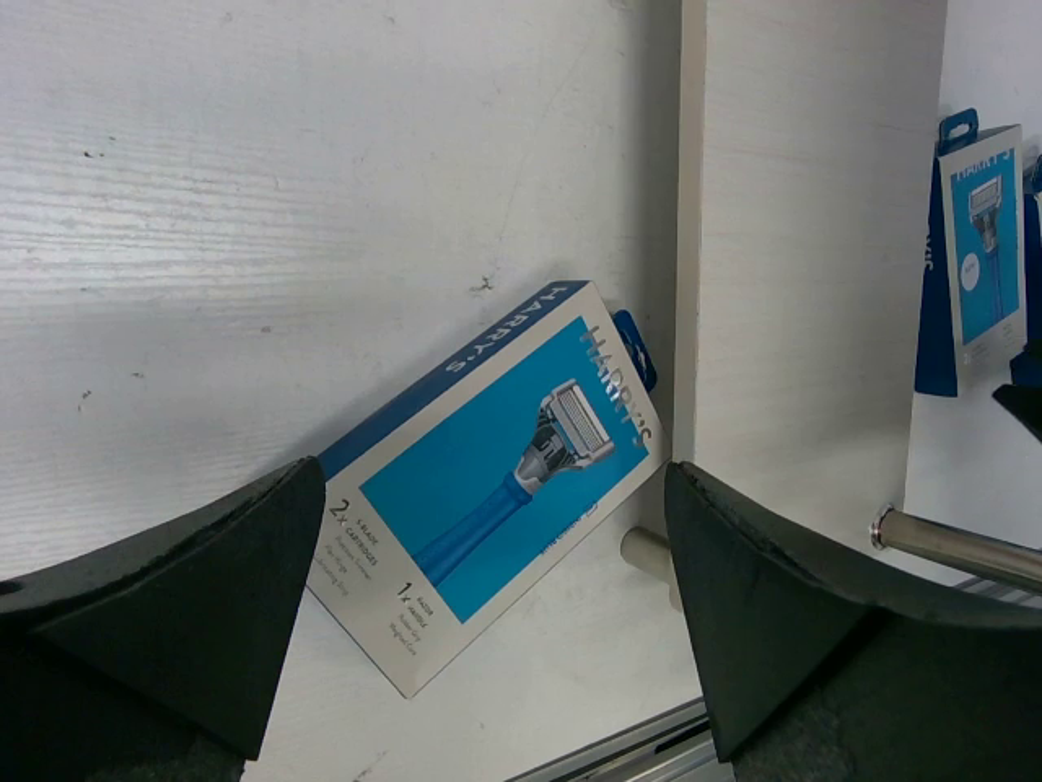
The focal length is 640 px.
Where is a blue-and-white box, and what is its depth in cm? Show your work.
Position in the image: (472, 481)
Edge pixels: (329, 609), (622, 344)
Size in the image = sqrt((622 - 329)^2 + (609 - 344)^2) = 395 px
Actual size: about 18.6 cm
Distance from the camera = focal length * actual size / size in the image = 640 * 18.6 / 395 = 30.1 cm
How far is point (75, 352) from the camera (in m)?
0.241
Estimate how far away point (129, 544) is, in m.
0.092
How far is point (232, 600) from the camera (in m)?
0.101
